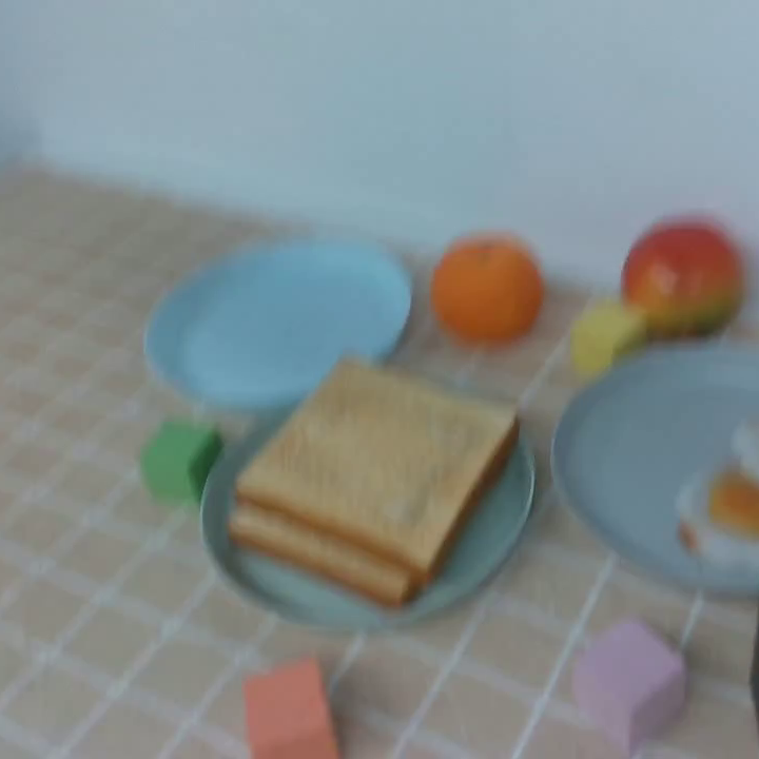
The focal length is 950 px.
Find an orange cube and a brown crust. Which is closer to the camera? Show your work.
Orange cube: at (288, 720), depth ≈ 40.9 cm
Brown crust: at (387, 551), depth ≈ 47.5 cm
Compare the depths: 40.9 < 47.5
Answer: orange cube
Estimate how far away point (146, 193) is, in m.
0.869
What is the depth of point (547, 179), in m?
0.677
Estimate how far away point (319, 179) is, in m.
0.789
